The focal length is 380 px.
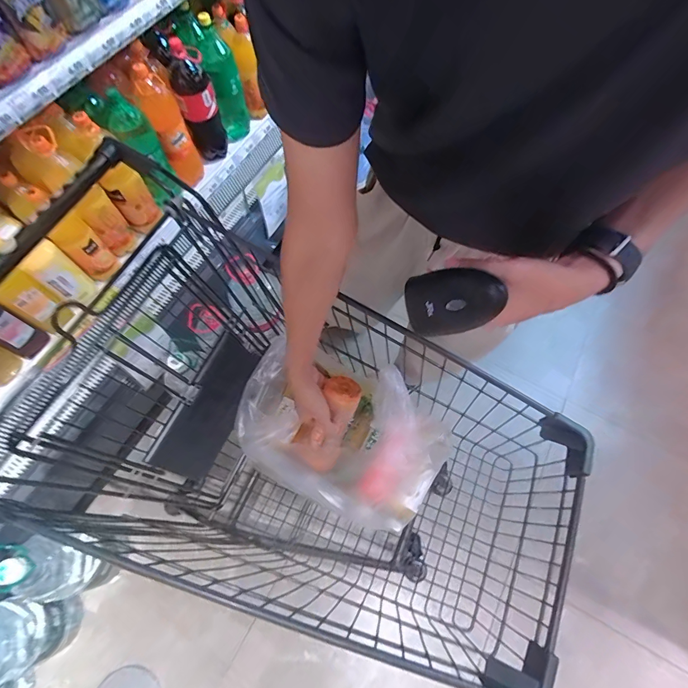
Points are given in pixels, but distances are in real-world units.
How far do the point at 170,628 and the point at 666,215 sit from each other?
4.455 ft

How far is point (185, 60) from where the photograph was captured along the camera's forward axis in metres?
0.948

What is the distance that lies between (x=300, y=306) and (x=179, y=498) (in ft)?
1.610

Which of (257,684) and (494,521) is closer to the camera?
(494,521)

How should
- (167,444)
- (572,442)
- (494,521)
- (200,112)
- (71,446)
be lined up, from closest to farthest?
1. (572,442)
2. (167,444)
3. (494,521)
4. (71,446)
5. (200,112)

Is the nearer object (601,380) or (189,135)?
(189,135)

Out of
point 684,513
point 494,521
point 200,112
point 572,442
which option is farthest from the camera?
point 684,513

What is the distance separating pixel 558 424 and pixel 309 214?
45.9 cm

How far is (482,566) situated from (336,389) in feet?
1.433

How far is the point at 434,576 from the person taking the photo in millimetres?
727

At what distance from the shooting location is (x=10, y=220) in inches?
33.27

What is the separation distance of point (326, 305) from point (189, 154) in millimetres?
832

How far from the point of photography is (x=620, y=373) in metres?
1.461

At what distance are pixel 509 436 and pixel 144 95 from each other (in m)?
1.089

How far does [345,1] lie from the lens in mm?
223

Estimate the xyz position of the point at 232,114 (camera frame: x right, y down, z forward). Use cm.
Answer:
(-33.3, -68.4, 113.3)

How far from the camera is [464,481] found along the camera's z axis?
79.8 centimetres

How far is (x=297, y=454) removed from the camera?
71.5cm

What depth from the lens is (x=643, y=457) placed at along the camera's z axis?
128.8 cm

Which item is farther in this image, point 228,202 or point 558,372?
point 558,372

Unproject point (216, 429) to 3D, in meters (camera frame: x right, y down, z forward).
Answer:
(-0.248, 0.166, 0.737)

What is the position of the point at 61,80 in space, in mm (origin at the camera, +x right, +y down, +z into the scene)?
(-574, -535, 772)

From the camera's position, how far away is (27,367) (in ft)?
2.974
